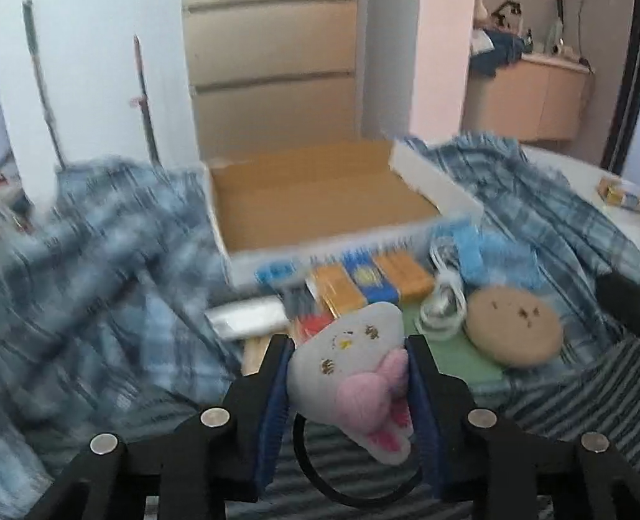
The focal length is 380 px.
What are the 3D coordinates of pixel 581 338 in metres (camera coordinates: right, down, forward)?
(0.213, 0.067, 0.256)

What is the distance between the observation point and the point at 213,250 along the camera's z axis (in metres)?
0.36

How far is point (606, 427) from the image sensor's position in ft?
0.53

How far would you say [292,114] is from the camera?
3.780 feet

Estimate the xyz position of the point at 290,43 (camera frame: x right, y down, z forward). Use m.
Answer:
(-0.099, -0.645, 1.010)

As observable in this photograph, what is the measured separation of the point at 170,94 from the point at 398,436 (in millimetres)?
1678

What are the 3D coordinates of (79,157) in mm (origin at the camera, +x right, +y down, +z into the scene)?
(-1118, -457, 1462)

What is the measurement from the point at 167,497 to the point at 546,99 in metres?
1.93

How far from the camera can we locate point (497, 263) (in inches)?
11.28

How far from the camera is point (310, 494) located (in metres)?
0.15

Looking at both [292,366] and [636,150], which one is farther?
[636,150]

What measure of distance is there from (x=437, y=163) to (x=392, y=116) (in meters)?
1.11

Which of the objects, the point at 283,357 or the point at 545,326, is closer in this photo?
the point at 283,357

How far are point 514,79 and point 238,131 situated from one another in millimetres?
1146

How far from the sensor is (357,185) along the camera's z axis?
18.11 inches

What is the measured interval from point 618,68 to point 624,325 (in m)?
2.13

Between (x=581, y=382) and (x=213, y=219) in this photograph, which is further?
(x=213, y=219)

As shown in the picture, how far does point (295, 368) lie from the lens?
0.350ft

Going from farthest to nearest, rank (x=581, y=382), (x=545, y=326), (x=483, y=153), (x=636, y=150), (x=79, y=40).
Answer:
(x=636, y=150) > (x=79, y=40) > (x=483, y=153) > (x=545, y=326) > (x=581, y=382)

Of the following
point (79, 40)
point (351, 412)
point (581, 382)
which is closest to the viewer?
point (351, 412)

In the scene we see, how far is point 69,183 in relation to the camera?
41.9cm

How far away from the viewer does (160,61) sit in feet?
4.41

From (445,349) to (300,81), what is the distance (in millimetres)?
1055
